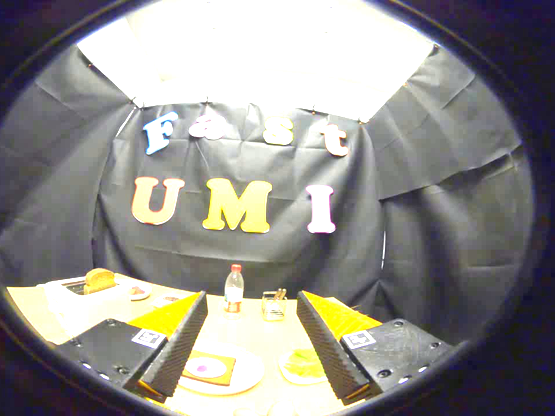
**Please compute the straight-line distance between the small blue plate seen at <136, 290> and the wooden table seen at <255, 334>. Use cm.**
52.6 centimeters

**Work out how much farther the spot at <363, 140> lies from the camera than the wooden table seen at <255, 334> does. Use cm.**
77.1 centimeters

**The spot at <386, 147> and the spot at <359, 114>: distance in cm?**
54.8 centimeters

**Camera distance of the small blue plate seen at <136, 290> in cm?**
52.0 centimeters

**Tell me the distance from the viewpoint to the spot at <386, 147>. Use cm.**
100.6 centimeters

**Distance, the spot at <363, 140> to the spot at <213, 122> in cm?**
107.2 centimeters

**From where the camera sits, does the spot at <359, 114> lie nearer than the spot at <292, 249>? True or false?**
False

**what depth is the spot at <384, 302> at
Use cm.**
83.9 centimeters

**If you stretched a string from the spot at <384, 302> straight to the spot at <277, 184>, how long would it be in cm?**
106.5 centimeters

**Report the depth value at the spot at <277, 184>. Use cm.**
105.8 centimeters

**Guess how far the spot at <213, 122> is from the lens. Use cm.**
105.3 centimeters

